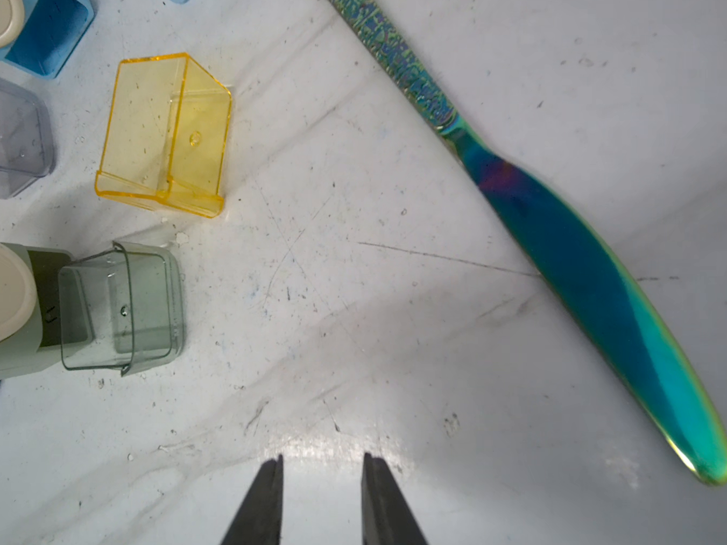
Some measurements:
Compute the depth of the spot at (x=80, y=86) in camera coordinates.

20.7 cm

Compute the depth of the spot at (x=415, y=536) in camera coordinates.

6.9 cm

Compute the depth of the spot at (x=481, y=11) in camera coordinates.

13.8 cm

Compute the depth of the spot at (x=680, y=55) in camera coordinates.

12.2 cm

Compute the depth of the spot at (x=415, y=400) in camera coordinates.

14.2 cm

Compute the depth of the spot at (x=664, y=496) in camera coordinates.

12.0 cm

